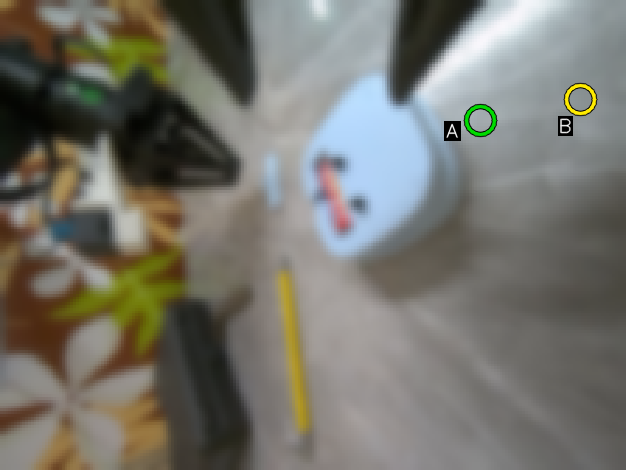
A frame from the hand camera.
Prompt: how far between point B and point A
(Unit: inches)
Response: Close to 1.5 inches.

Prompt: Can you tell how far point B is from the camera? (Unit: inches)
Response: Roughly 4.3 inches.

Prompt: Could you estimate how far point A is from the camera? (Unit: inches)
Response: 5.5 inches, roughly.

